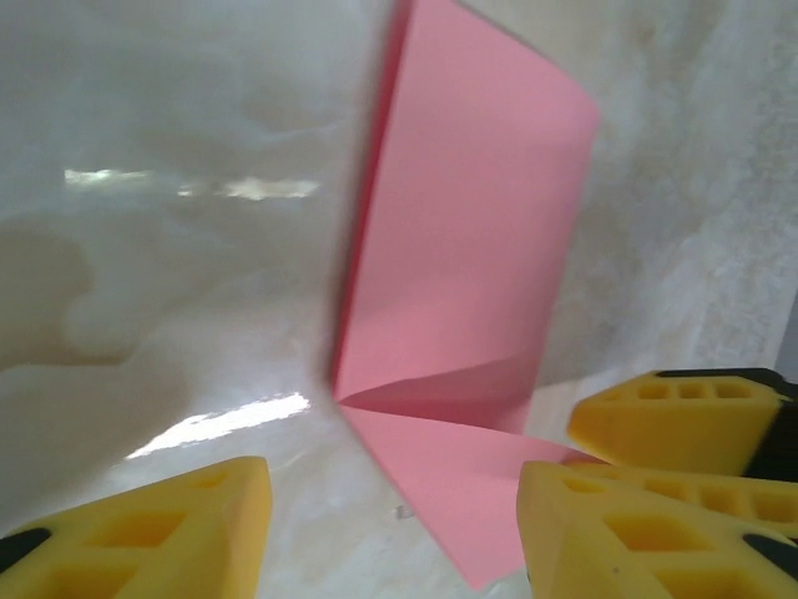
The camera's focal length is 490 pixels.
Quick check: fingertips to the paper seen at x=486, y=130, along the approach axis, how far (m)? 0.079m
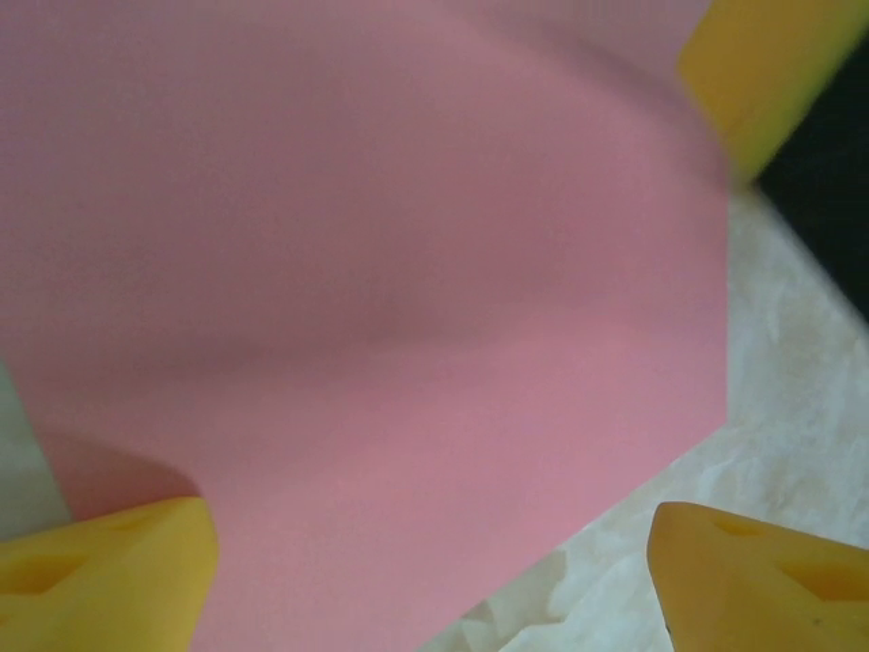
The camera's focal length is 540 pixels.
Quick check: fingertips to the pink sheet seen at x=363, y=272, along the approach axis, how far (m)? 0.029m
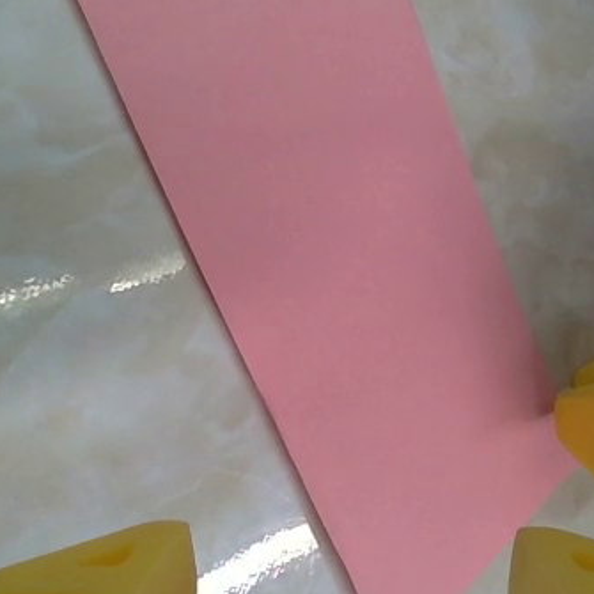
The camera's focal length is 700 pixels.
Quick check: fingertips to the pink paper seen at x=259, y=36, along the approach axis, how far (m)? 0.116m
